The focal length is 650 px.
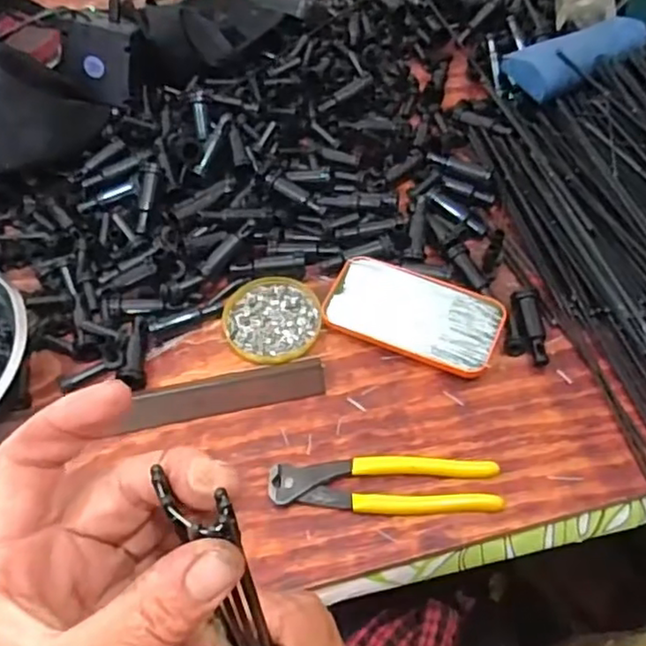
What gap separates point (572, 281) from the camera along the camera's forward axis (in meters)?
0.57

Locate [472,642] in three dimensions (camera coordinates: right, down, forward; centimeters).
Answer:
(26.2, 55.9, 113.8)

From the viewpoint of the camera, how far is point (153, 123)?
678 millimetres

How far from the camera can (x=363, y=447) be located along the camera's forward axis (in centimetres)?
50.1

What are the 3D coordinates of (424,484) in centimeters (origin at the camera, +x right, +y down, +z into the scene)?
(7.6, 12.1, 48.7)

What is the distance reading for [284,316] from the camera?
0.57 m

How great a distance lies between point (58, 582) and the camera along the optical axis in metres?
0.22

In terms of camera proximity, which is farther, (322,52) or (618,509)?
(322,52)

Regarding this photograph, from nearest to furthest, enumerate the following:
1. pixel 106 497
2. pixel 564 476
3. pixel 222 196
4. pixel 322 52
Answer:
pixel 106 497 → pixel 564 476 → pixel 222 196 → pixel 322 52

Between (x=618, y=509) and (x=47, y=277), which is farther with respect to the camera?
(x=47, y=277)

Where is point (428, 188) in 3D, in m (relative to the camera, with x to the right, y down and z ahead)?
(0.102, -0.130, 0.629)

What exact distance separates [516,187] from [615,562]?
2.249 feet

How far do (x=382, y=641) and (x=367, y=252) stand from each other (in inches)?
14.01

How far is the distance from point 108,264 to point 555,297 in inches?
15.87

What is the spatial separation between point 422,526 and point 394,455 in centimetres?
5.5

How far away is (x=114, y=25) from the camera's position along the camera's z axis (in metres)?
0.65

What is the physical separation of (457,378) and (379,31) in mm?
469

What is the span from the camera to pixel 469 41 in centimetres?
78.1

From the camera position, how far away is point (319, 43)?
0.74 meters

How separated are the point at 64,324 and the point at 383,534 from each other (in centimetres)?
31.8

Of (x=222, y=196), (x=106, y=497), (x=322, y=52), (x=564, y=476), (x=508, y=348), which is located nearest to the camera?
(x=106, y=497)

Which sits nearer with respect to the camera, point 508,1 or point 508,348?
point 508,348

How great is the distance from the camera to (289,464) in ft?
1.63
